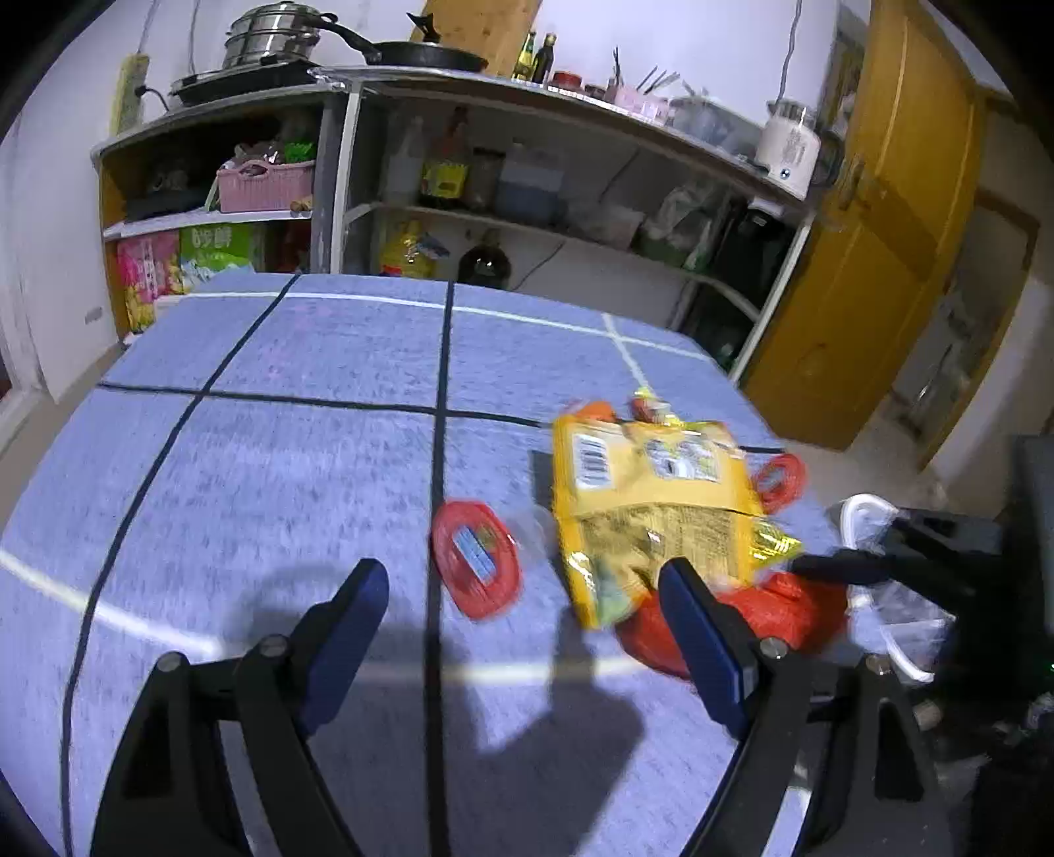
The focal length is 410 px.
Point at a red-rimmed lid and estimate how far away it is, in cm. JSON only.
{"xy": [473, 548], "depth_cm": 14.7}
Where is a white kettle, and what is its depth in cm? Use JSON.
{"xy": [796, 168], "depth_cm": 55.8}
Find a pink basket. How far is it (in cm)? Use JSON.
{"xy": [287, 182], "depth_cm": 54.9}
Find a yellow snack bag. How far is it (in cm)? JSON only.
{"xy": [642, 495], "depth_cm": 16.3}
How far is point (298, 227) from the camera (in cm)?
77.2
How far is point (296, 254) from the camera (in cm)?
80.6
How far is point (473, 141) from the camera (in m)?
0.813
